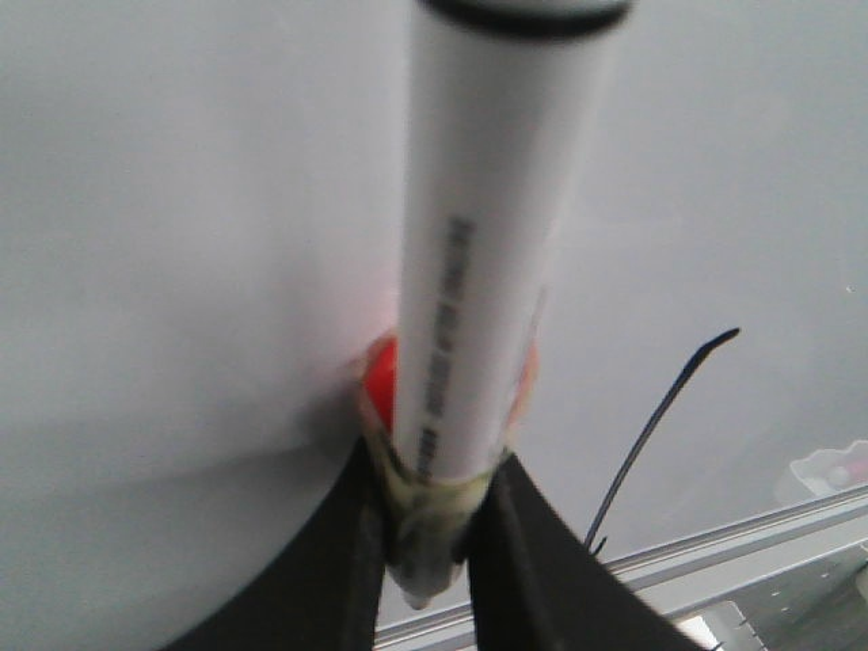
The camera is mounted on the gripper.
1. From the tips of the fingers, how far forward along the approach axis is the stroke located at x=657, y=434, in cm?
4.6 centimeters from the fingertips.
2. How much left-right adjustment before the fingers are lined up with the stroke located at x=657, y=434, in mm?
56 millimeters to the right, roughly.
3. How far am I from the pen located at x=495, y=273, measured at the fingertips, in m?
roughly 0.069 meters
